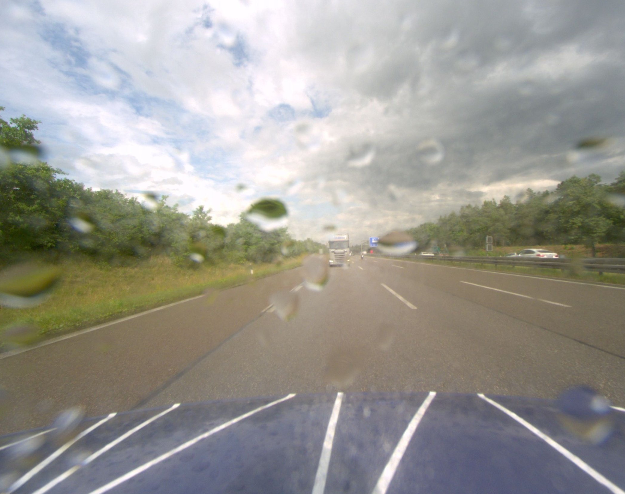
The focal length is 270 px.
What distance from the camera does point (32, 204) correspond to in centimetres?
1488

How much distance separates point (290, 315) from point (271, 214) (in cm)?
4010

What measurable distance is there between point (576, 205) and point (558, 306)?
5924 centimetres

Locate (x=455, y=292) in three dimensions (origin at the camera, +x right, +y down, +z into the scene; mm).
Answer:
(5494, 1735, 9757)

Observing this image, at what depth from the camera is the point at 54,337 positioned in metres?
6.54

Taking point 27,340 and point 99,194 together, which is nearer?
point 27,340

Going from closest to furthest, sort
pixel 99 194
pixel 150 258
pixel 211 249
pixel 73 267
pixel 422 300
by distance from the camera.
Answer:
pixel 422 300 < pixel 73 267 < pixel 99 194 < pixel 150 258 < pixel 211 249

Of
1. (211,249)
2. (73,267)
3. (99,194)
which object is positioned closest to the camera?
(73,267)

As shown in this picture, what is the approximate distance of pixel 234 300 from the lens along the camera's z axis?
1069 centimetres

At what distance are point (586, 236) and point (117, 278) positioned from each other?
215ft

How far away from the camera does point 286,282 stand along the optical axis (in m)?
16.0

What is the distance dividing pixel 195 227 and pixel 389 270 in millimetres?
18951

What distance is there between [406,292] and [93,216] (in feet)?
59.8

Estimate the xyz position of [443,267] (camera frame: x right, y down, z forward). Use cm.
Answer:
(1164, 185, 2281)

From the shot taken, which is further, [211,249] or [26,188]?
[211,249]

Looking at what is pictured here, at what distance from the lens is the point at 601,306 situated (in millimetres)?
6302

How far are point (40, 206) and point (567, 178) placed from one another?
98.7 meters

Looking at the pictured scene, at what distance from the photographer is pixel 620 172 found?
57156 millimetres

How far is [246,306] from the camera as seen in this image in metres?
9.22

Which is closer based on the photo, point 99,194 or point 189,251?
point 99,194

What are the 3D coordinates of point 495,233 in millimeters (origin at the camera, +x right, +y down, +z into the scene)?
(52383, -3724, 72391)

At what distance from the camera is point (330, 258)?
31.2 metres

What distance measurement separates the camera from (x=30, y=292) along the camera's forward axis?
12.2 m
